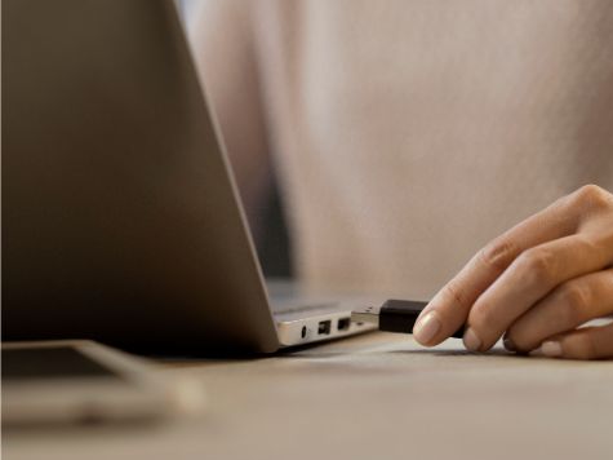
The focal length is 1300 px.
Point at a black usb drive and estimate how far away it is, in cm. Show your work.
Pixel: (395, 317)
Edges: (352, 312), (463, 326)
Size in the image = sqrt((463 - 352)**2 + (326 - 312)**2) = 112 px
Actual size ~ 5.0 cm
Depth = focal length * actual size / size in the image = 1300 * 5.0 / 112 = 58.0 cm
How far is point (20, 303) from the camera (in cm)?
54.9
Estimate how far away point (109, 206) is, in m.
0.51
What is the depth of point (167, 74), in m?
0.48
